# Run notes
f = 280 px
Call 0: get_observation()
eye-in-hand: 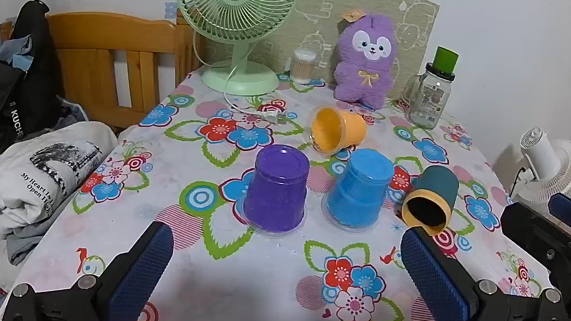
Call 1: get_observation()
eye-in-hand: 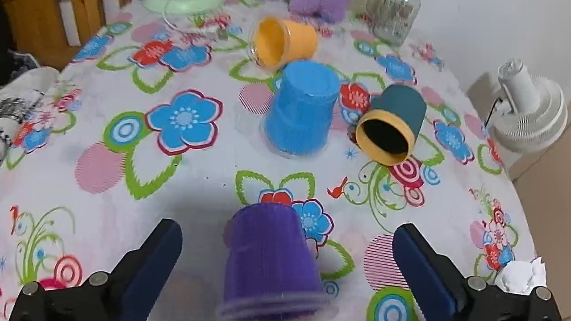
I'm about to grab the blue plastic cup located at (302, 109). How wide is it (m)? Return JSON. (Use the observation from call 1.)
{"answer_m": 0.058}
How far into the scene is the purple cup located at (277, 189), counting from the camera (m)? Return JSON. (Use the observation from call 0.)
{"answer_m": 0.256}
